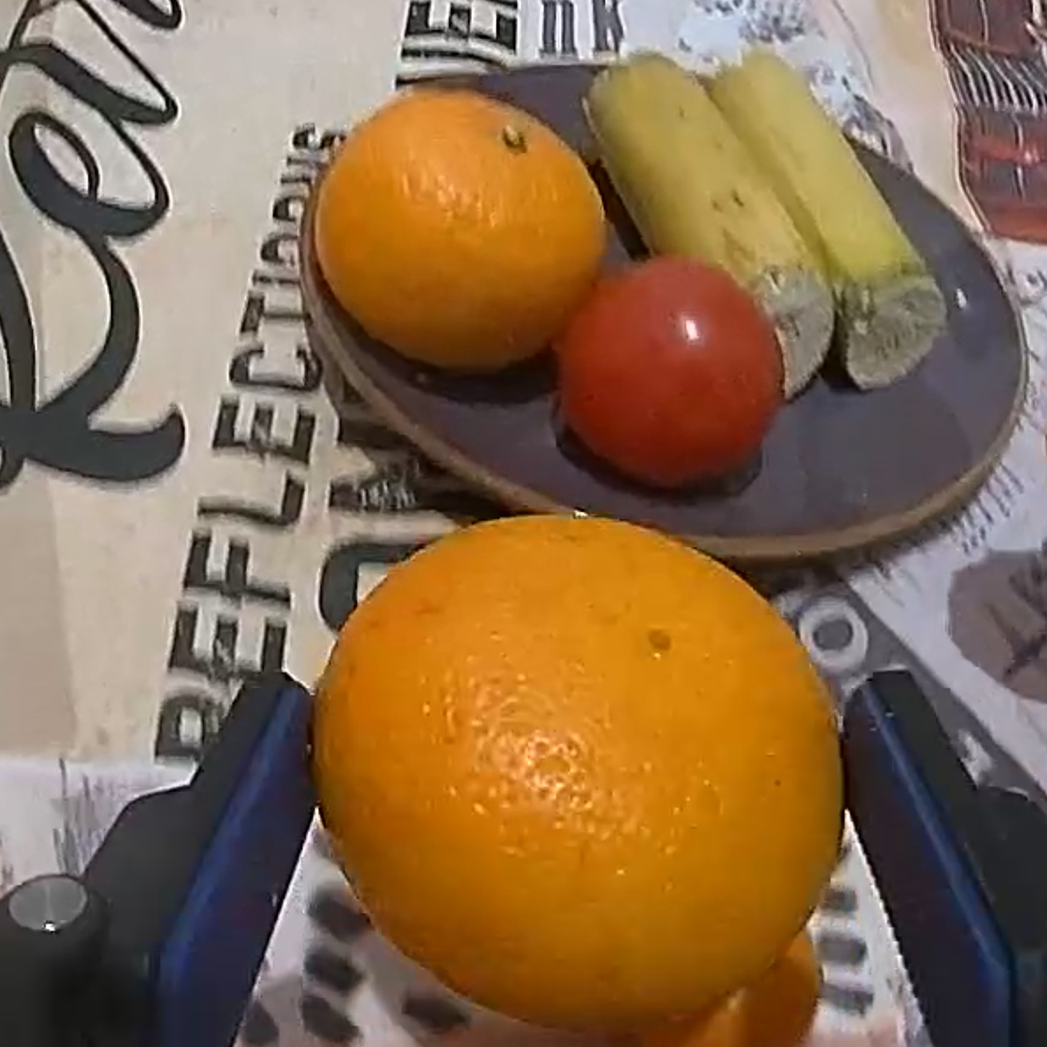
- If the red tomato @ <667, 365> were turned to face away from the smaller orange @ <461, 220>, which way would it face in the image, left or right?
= right
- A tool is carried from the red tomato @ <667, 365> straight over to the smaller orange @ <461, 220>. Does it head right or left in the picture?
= left
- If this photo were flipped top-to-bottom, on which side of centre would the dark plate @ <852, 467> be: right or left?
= right
